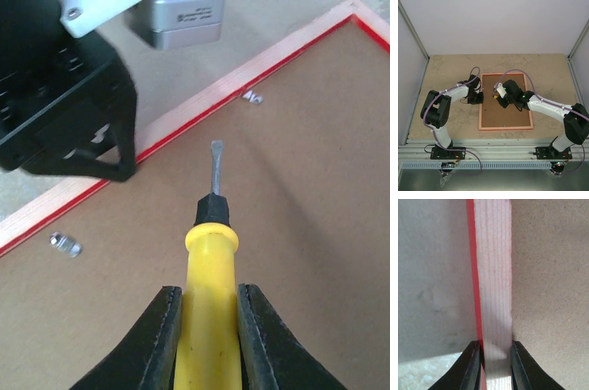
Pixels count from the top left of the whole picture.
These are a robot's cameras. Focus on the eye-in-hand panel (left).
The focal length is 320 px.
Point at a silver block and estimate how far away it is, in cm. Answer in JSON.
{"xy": [183, 19], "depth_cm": 15.0}
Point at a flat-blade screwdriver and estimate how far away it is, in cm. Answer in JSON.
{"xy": [209, 269], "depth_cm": 9.8}
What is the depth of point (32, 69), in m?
0.126
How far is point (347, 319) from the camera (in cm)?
19.7
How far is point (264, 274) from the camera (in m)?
0.203
